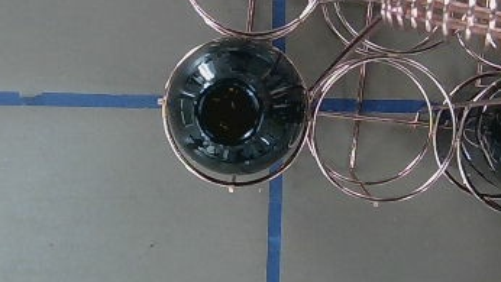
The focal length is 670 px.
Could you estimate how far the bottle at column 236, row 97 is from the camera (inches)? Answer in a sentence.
The bottle at column 236, row 97 has a depth from the camera of 9.7 in.
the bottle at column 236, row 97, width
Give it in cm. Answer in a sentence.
A gripper closing on the bottle at column 236, row 97 needs an opening of about 7.5 cm.
